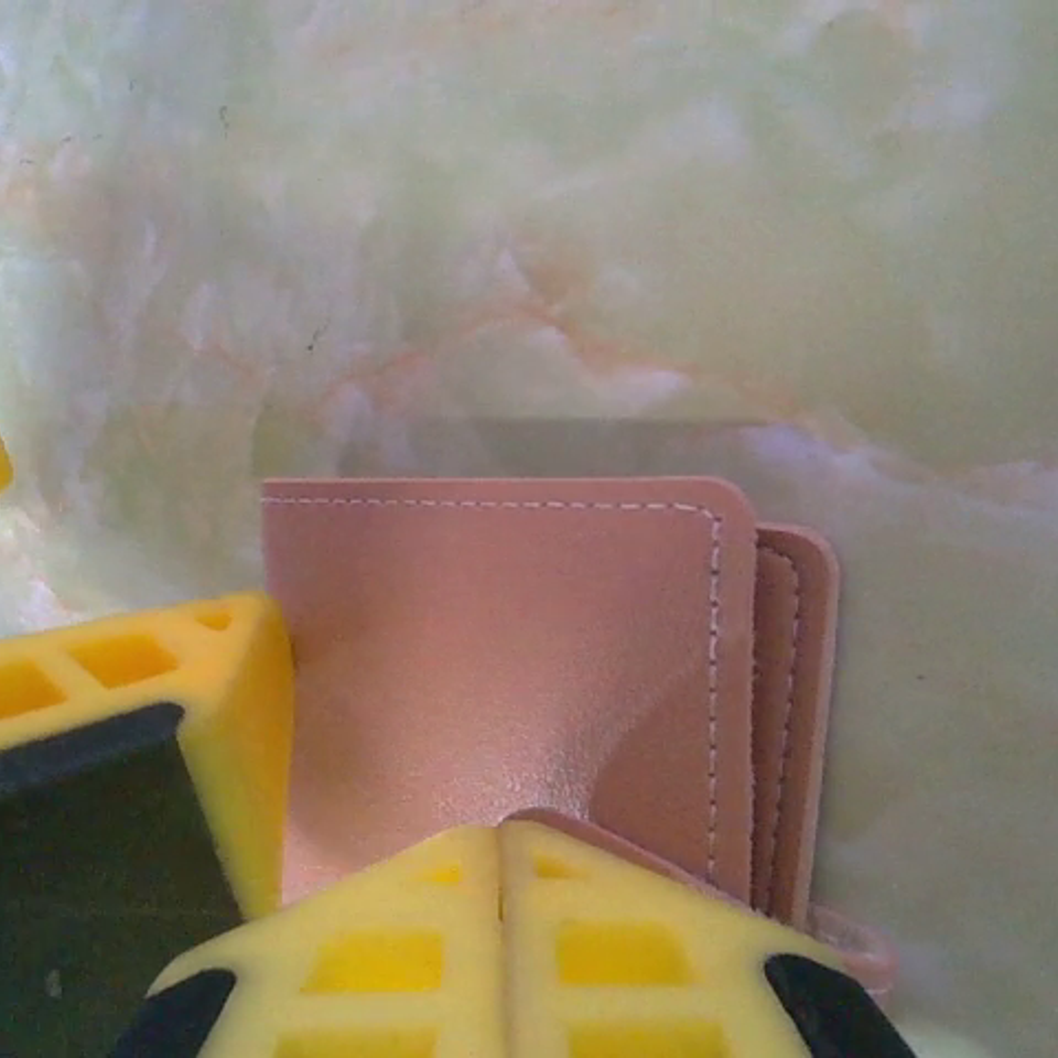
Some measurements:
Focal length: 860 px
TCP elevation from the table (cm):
2
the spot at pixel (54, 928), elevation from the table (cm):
6
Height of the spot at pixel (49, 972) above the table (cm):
6
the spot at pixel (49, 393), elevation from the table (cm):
0
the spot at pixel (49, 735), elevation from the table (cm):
6
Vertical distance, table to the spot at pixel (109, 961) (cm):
5
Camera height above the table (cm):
9
